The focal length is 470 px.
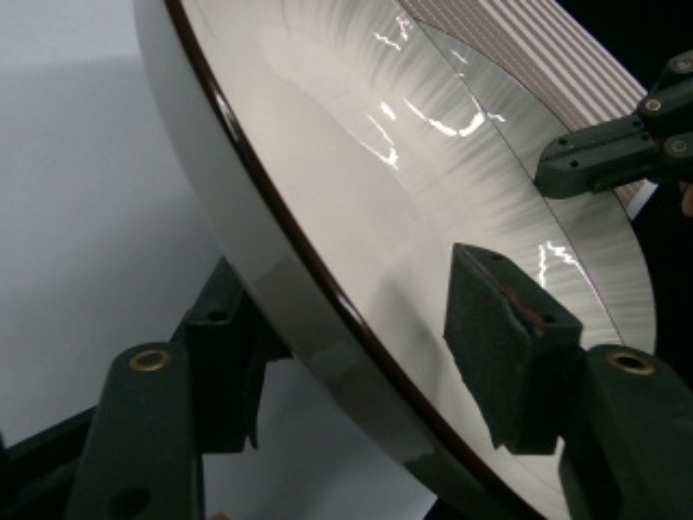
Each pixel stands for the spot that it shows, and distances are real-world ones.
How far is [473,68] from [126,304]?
175 millimetres

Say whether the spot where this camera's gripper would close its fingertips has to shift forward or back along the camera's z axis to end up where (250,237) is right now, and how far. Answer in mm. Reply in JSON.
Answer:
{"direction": "back", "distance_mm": 47}

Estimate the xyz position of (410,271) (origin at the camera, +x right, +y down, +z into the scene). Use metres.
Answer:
(0.022, 0.004, 0.167)

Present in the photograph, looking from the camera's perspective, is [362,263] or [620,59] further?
[620,59]

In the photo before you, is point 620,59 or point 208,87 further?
point 620,59

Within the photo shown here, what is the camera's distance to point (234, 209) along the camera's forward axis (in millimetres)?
66

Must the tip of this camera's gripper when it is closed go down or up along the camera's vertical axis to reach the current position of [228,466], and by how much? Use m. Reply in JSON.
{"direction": "down", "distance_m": 0.048}

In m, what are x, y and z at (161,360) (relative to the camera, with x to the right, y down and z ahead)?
(-0.027, 0.015, 0.067)

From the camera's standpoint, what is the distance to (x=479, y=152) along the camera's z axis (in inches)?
8.21

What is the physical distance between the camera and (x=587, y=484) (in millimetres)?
69

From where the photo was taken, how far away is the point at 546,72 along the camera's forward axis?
14.23 inches

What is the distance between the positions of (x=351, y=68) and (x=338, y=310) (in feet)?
0.503

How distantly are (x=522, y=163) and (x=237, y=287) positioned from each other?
6.63 inches

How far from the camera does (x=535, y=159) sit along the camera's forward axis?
0.704 ft

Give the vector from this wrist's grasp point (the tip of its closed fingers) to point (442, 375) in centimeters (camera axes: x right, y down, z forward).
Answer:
(2.4, 2.3, 1.3)

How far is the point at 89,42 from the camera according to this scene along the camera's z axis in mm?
169

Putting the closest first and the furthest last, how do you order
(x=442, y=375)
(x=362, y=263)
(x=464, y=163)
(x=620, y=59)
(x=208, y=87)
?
(x=208, y=87)
(x=442, y=375)
(x=362, y=263)
(x=464, y=163)
(x=620, y=59)

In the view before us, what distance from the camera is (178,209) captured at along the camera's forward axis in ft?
0.504

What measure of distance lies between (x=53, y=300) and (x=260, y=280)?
8.3cm

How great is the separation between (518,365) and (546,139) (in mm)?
171

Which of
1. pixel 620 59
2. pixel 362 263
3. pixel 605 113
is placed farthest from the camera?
pixel 620 59

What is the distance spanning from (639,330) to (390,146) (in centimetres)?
12.1

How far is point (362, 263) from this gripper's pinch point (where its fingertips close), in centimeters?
3.4

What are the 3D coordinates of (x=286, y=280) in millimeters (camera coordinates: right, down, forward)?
(-8, 3, 66)

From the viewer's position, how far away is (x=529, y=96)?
220 millimetres

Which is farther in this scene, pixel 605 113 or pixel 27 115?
pixel 605 113

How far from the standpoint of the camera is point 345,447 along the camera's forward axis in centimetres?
14.2
